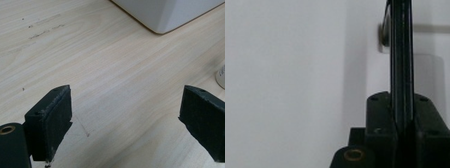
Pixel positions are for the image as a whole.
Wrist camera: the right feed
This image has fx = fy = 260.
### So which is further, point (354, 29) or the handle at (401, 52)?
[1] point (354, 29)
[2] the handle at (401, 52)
1

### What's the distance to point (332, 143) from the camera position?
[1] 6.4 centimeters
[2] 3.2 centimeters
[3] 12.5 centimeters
3

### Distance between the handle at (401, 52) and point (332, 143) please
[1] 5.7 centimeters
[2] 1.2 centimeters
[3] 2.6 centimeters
1

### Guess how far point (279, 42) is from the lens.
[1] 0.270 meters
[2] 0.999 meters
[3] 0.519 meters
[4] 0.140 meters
4

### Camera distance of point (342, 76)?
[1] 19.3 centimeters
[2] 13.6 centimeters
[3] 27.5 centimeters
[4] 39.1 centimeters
2

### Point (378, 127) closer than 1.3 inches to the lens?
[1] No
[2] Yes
1

